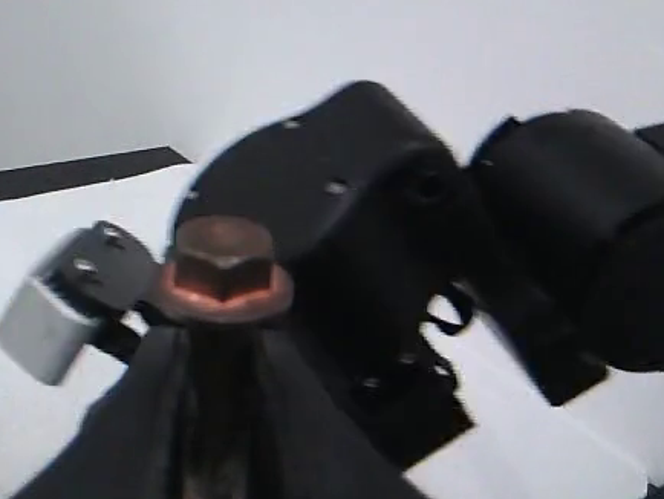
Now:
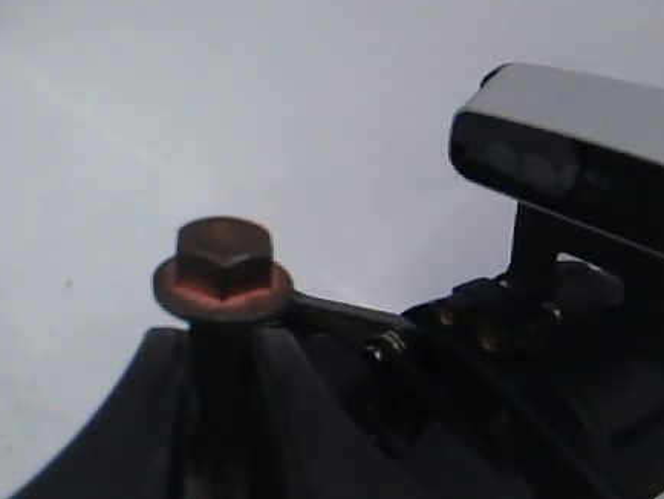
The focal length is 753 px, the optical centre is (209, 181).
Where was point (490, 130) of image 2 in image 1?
moved
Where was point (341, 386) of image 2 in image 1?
moved
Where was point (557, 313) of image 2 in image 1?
moved
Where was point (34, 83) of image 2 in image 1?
hidden
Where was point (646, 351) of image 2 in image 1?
moved
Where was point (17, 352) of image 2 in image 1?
hidden
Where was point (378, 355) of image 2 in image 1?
moved
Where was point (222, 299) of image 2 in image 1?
moved
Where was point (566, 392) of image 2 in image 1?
moved
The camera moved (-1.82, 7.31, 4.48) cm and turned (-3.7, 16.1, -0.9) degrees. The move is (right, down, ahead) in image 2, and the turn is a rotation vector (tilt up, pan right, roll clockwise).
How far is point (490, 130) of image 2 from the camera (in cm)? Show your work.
Match in image 1: it moved, so can't triangulate
Depth ≈ 17.6 cm
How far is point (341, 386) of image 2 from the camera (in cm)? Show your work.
Match in image 1: it moved, so can't triangulate
Depth ≈ 17.3 cm
